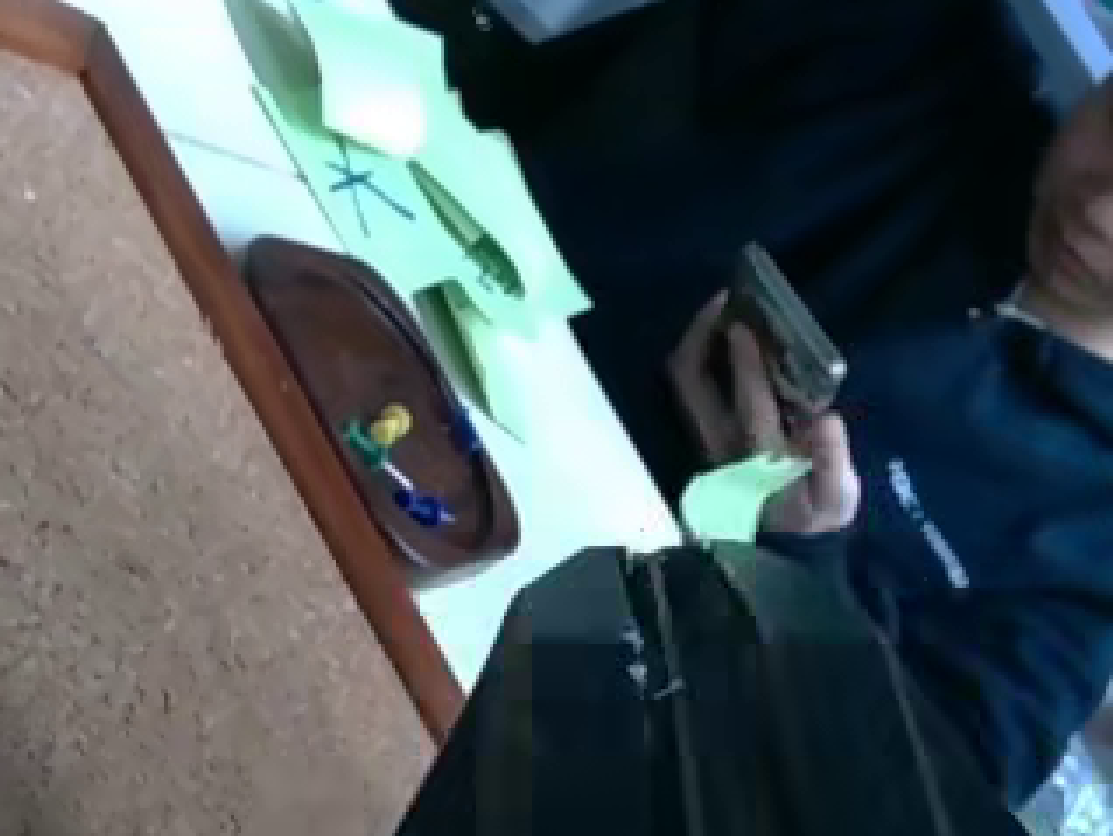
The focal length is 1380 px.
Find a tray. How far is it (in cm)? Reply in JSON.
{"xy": [376, 393], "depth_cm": 34.8}
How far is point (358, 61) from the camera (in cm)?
44.9
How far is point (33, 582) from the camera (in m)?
0.19
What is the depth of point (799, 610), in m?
0.08
